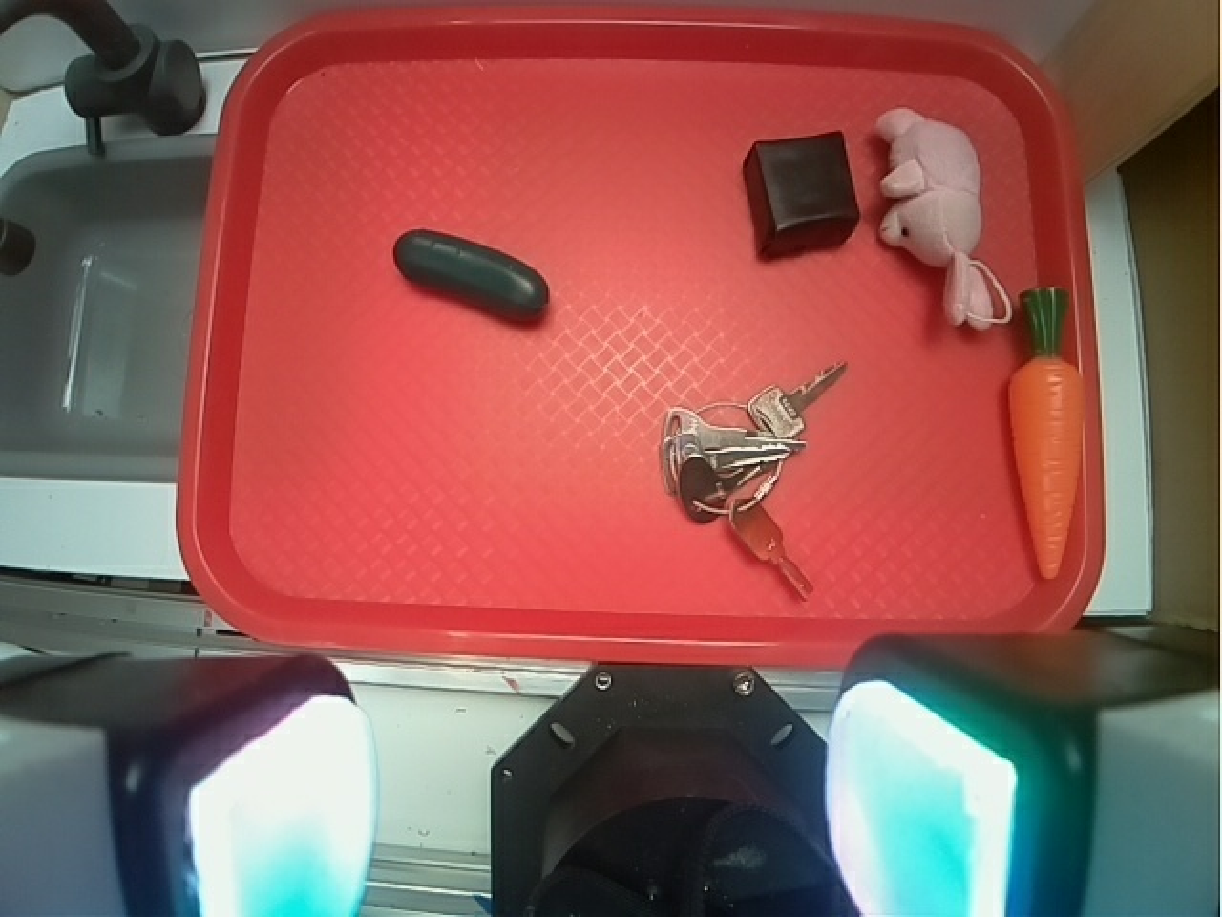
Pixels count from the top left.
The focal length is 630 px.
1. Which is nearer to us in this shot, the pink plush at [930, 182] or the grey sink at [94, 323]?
The pink plush sits closer.
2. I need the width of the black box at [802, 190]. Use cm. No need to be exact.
That'd be about 5 cm.
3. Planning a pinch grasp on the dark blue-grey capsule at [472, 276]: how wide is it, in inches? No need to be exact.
Somewhere near 1 in.
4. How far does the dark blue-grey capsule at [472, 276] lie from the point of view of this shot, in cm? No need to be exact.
28 cm, roughly.
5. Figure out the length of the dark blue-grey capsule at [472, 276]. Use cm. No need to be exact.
It measures roughly 8 cm.
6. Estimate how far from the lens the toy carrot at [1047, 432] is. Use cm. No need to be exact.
26 cm from the camera.
